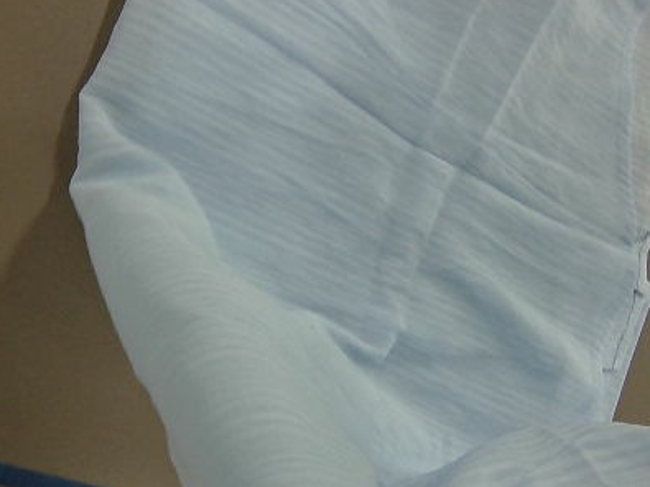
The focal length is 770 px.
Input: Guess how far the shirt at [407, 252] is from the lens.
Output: 16.8 in
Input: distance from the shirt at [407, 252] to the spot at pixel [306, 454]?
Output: 10.0 in
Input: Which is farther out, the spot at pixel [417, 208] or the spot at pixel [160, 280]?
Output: the spot at pixel [417, 208]
